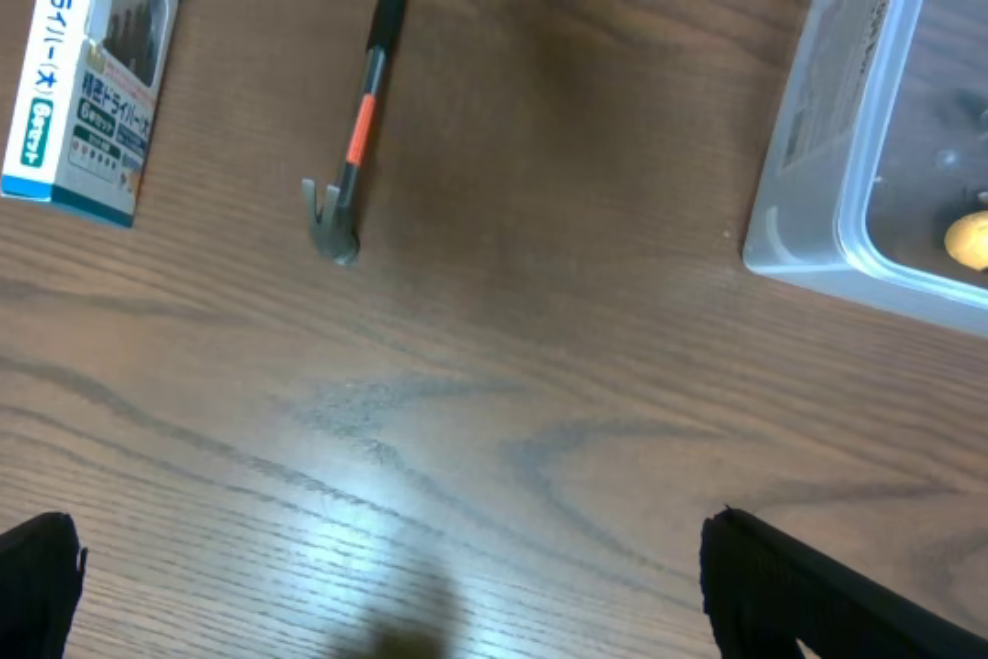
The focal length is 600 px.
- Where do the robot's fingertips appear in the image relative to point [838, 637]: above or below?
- The robot's fingertips appear above point [838, 637] in the image.
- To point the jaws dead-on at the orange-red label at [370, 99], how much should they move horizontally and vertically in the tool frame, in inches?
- The in-plane displacement from the gripper axis to the orange-red label at [370, 99] amounts to 0.7 in left and 1.8 in up.
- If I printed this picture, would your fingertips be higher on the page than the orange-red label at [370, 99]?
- No.
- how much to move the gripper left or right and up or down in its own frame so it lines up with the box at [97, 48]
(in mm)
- Aligning the claw with the box at [97, 48] in gripper coordinates takes 130 mm left and 70 mm up.
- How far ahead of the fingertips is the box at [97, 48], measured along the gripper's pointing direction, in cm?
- 20.2 cm from the fingertips.
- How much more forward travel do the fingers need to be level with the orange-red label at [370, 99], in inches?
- 9.0 in in the pointing direction.
